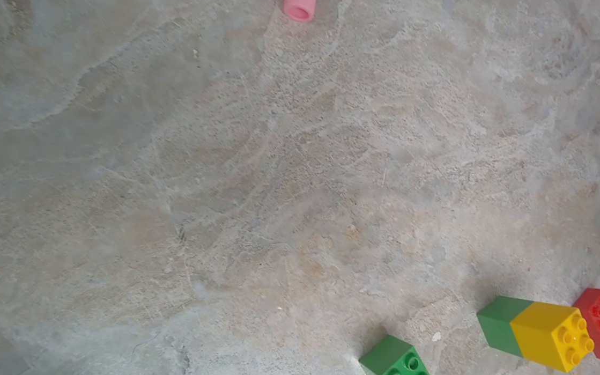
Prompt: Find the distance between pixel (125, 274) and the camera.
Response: It's roughly 231 millimeters from the lens.

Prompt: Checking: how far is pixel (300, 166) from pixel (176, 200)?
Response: About 83 millimeters, straight-line.

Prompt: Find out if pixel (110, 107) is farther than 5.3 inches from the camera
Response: Yes

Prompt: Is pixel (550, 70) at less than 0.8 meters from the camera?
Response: Yes

